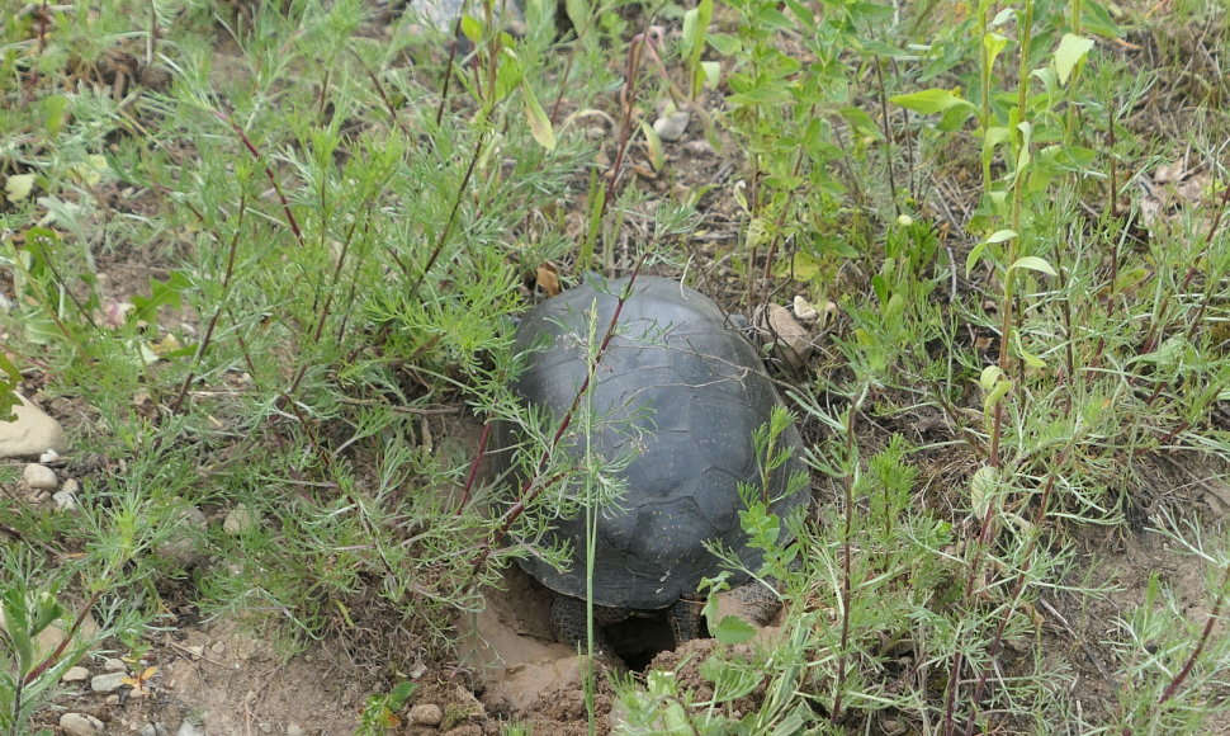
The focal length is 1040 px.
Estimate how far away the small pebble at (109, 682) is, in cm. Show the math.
Edges: (90, 681), (128, 677)
Physical size ≈ 7.8 cm
Size in the image = √((128 − 90)² + (681 − 677)²) = 38 px
Depth = focal length × physical size ÷ size in the image = 1040 × 7.8 ÷ 38 = 213.5 cm
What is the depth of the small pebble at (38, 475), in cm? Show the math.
Edges: (21, 477), (58, 477)
Physical size ≈ 8.2 cm
Size in the image = 58 − 21 = 37 px
Depth = focal length × physical size ÷ size in the image = 1040 × 8.2 ÷ 37 = 230.5 cm
